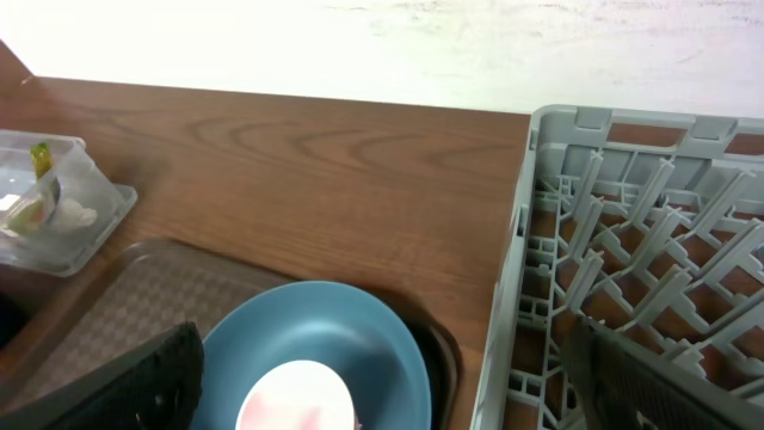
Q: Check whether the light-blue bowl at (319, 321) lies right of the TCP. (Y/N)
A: N
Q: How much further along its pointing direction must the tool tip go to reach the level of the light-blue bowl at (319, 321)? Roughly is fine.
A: 8in
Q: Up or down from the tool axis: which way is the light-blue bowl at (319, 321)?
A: down
